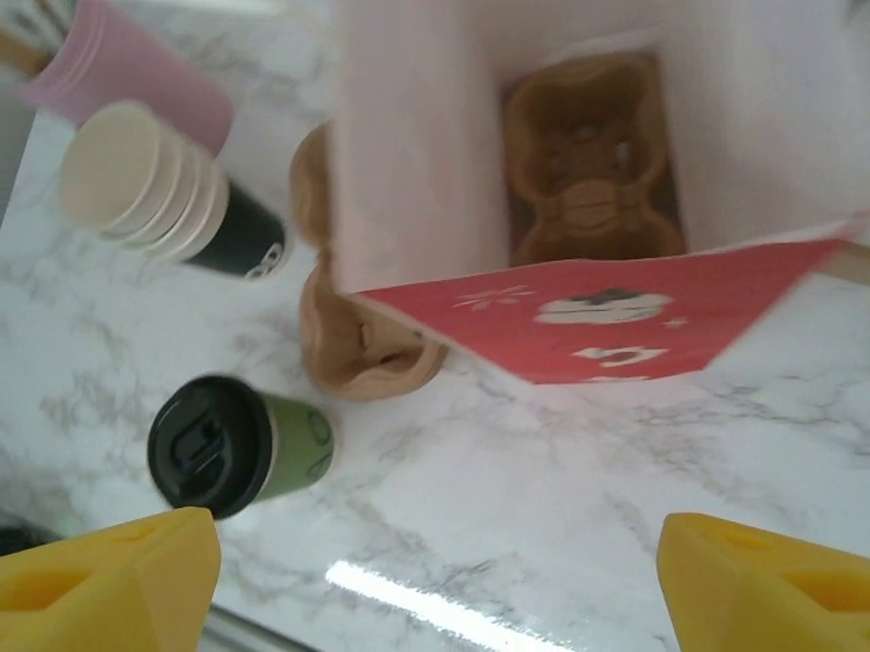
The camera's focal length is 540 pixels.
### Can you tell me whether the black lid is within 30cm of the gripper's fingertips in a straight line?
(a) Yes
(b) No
a

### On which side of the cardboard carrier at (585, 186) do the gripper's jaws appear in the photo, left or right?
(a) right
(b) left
b

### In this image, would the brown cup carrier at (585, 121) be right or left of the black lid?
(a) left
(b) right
b

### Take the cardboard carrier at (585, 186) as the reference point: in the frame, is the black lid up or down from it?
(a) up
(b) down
b

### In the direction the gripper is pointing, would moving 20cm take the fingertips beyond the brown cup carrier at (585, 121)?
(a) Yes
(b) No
b

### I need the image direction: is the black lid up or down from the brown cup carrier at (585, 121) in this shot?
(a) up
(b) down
b

